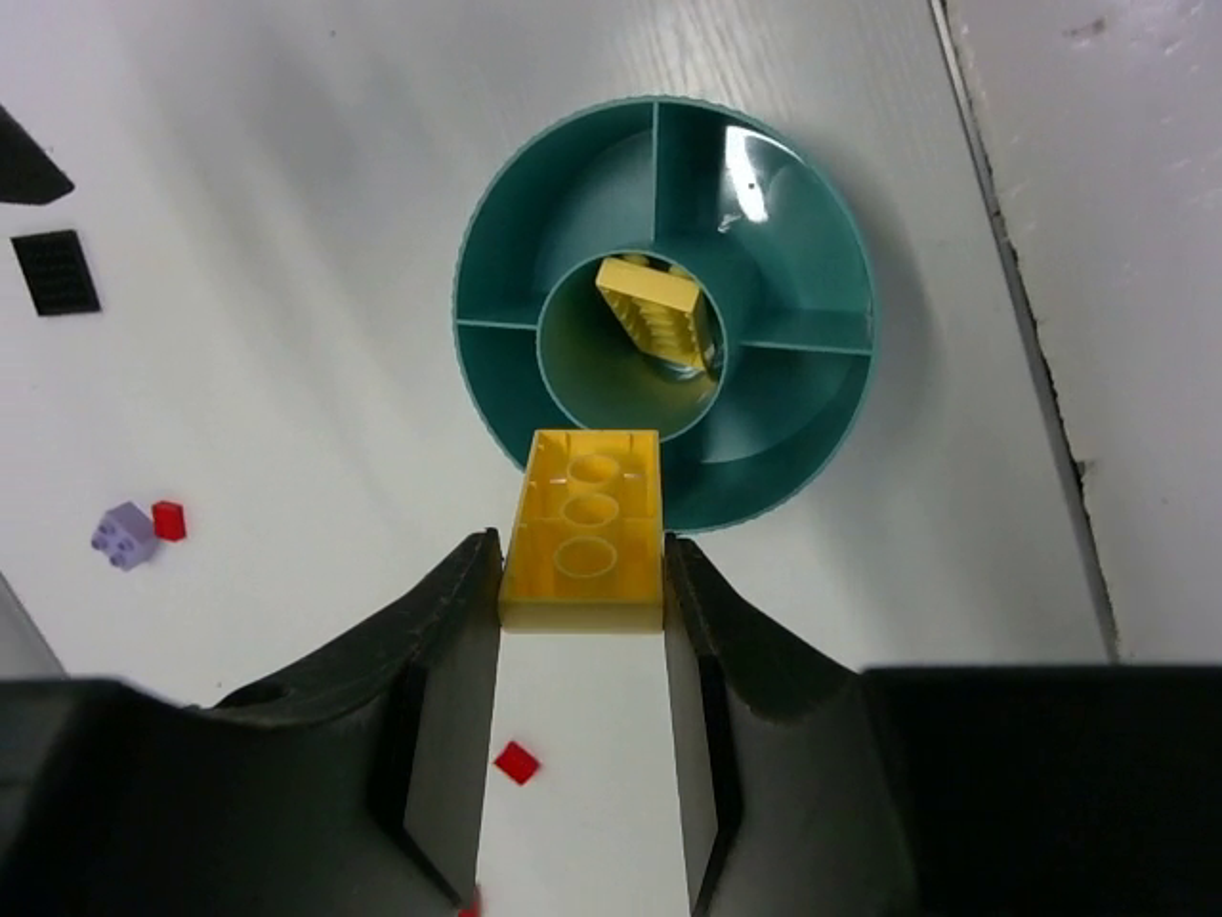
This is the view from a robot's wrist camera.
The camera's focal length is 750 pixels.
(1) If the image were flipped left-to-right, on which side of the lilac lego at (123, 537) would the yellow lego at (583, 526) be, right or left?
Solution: Left
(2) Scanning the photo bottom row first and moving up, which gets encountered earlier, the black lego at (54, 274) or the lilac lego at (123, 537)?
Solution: The lilac lego
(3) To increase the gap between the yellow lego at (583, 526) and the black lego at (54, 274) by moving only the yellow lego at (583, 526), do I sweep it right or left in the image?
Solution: Right
